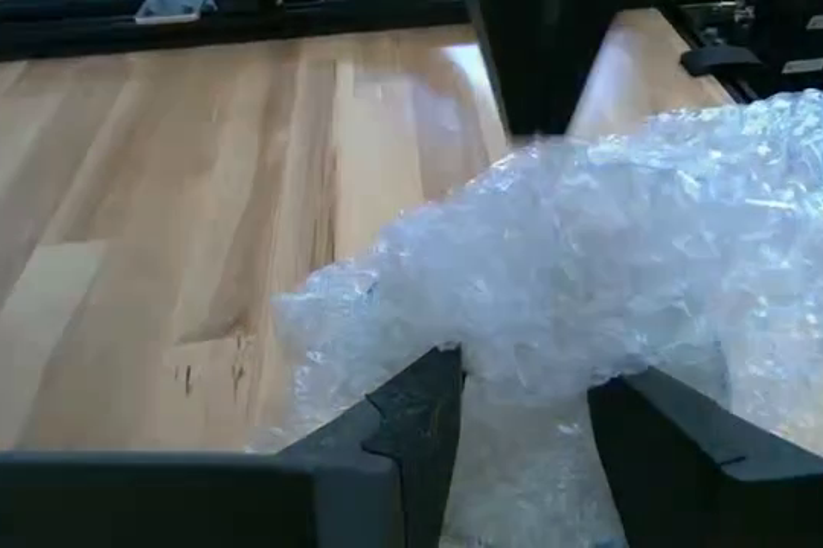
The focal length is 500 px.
Compute the lateral displacement of the wrap at pixel column 599, row 274 from the center of the fingertips. In millimetres, please. A rough figure will do. 12 millimeters right
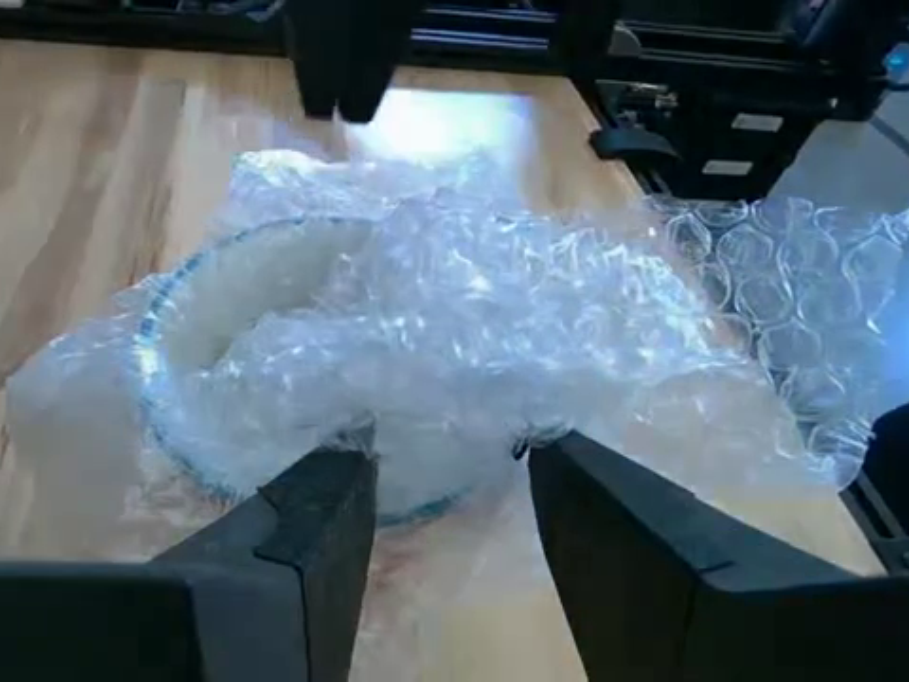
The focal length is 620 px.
Compute the lateral displacement of the bubble wrap at pixel column 533, row 324 from the center of the fingertips. In millimetres, please. A rough figure will do. 16 millimeters right
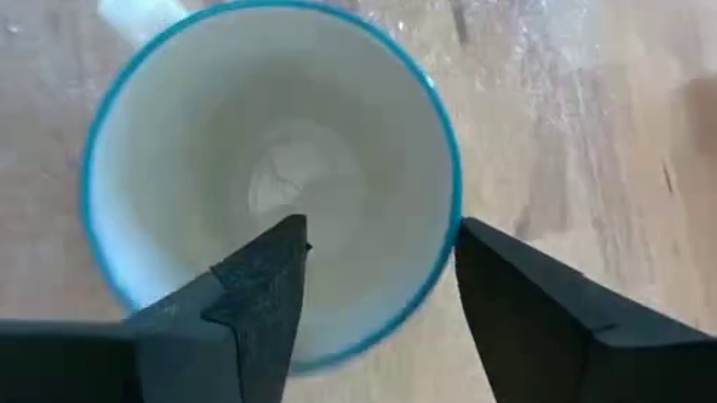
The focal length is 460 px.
Compute the lateral displacement of the handle at pixel column 140, row 0 from the center of the fingertips. In millimetres, please. A rough figure will do. 104 millimeters left
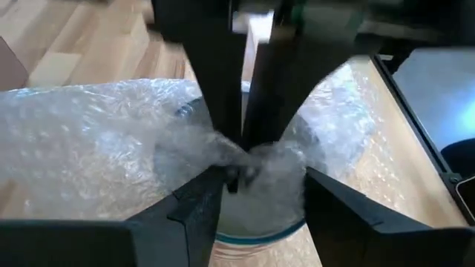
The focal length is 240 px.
Compute the lateral displacement of the bubble wrap at pixel column 239, row 160 from the center of the fingertips. In millimetres, please. A rough figure will do. 10 millimeters left
